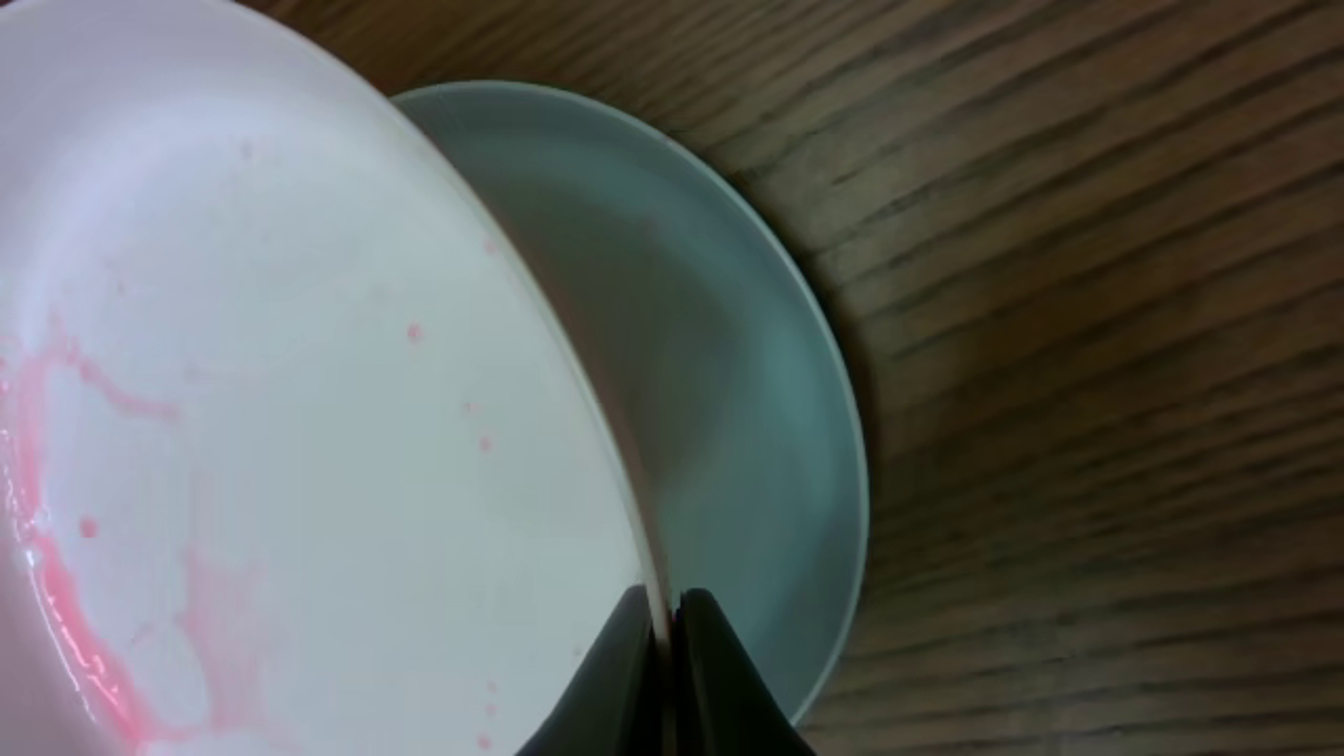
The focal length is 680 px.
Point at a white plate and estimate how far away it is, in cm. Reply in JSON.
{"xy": [320, 544], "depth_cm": 11.6}
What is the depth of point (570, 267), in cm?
16.8
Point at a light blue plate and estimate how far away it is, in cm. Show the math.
Pixel: (660, 263)
Opposite edges: (540, 86), (847, 629)
Apparent size = sqrt((847 - 540)^2 + (629 - 86)^2) = 624 px
Physical size ≈ 14.8 cm
Distance = focal length * physical size / apparent size = 680 * 14.8 / 624 = 16.1 cm
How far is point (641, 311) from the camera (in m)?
0.16
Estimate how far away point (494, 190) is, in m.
0.17
